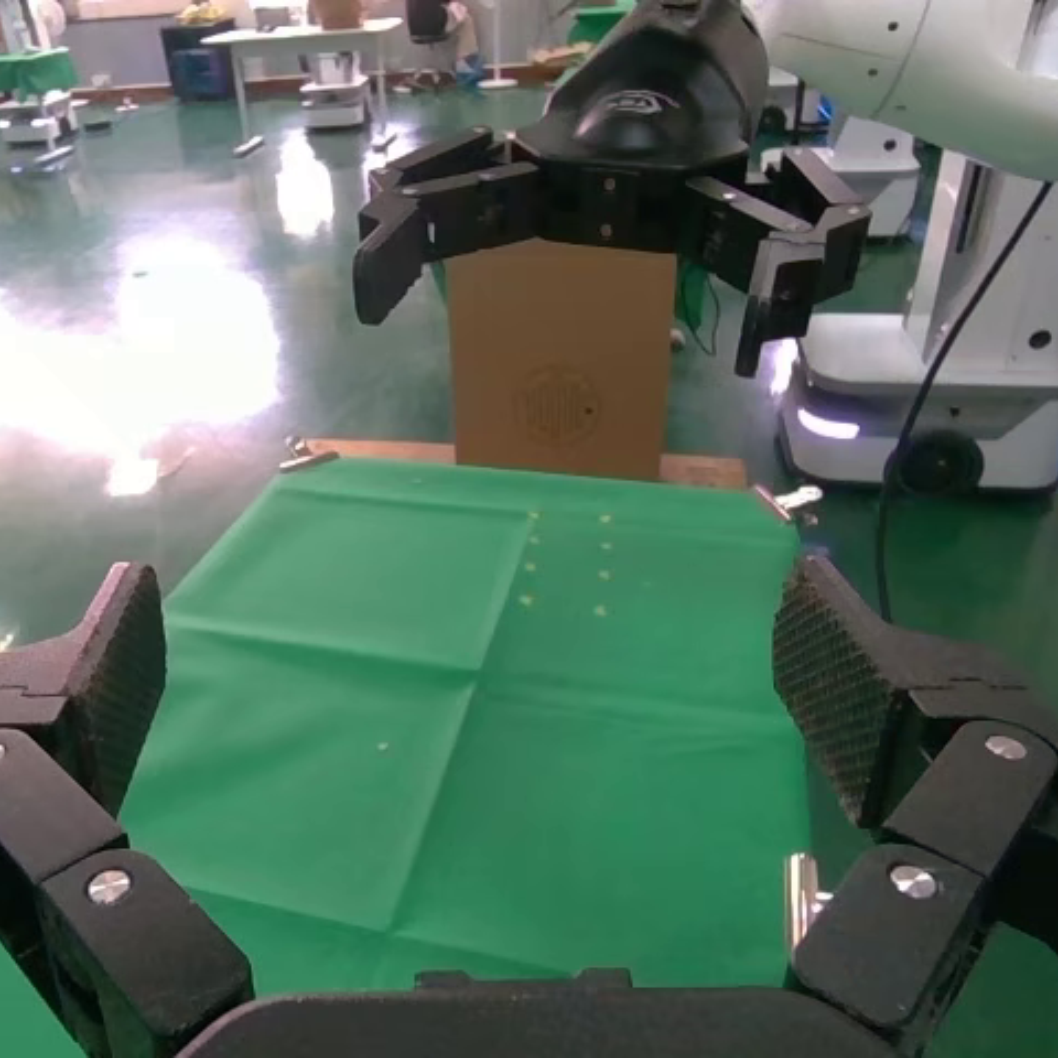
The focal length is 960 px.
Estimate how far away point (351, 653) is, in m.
0.857
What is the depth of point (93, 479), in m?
2.516
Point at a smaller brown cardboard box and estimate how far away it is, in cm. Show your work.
Location: (563, 309)
Edge pixels: (450, 351), (668, 365)
Apparent span = √((668 - 450)² + (365 - 351)²) = 218 px
Real span ≈ 39.2 cm
Distance = focal length × real span / apparent span = 960 × 39.2 / 218 = 172.6 cm
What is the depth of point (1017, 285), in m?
2.024
